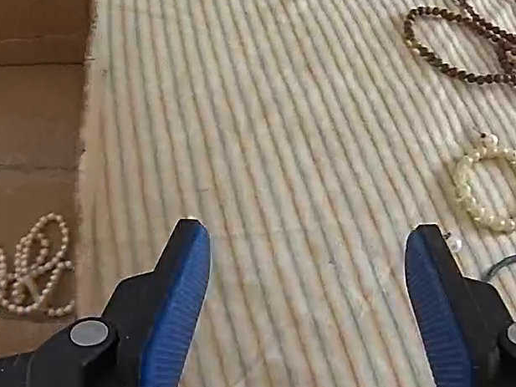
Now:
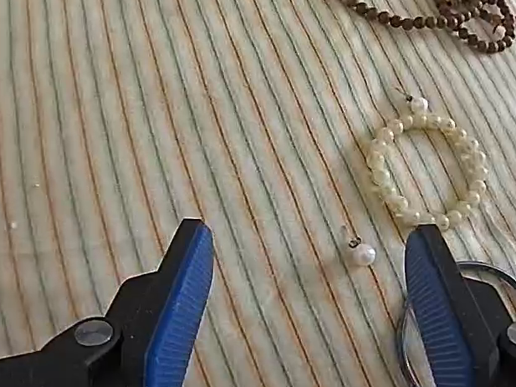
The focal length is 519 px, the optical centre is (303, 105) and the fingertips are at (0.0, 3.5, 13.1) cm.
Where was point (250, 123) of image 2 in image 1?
[367, 150]
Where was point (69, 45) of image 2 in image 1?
[225, 89]
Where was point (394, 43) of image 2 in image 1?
[470, 95]
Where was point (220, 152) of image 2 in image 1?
[347, 171]
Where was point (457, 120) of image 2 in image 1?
out of view
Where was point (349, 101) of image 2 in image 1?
[439, 136]
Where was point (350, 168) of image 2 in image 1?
[441, 184]
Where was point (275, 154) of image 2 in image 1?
[387, 173]
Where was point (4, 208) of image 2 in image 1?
[182, 206]
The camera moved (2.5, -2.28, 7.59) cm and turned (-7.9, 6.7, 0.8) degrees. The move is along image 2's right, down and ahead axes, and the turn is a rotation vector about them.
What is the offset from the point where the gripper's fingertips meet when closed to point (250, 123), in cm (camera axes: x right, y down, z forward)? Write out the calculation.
In image 1: (367, 150)
Lens distortion: small
Without the rotation = (367, 150) rotated by (7.9, -6.7, -0.8) degrees = (306, 78)
Shift in x = 306 - 250 = 56 px
Pixels from centre = 306 - 303 = 3 px
Depth = (focal length × move right - pixels from centre × move ahead) / shift = (519 × 2.5 - 3 × 7.59) / 56 = (1297.5 - 22.77) / 56 = 1274.73 / 56 = 22.8 cm
Right of the camera = (x - centre x) × depth / focal length = (250 - 303) × 22.8 / 519 = -2.3 cm
Down from the camera = (y - centre y) × depth / focal length = (123 - 105) × 22.8 / 519 = 0.8 cm
Offset = (right, down, depth) - fingertips = (-2.3, 0.8, 22.8) - (0.0, 3.5, 13.1) = (-2.3, -2.7, 9.7) cm
Would closing now pinch that exact spot? no
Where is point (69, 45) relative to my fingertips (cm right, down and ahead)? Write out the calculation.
In image 1: (225, 89)
Lens distortion: too large to triangulate
Estimated depth ≈ 22.0 cm
Right of the camera ≈ -10.7 cm
Down from the camera ≈ -2.7 cm
Offset = (right, down, depth) - fingertips = (-10.7, -2.7, 22.0) - (0.0, 3.5, 13.1) = (-10.7, -6.2, 8.9) cm
Would closing now pinch that exact spot? no
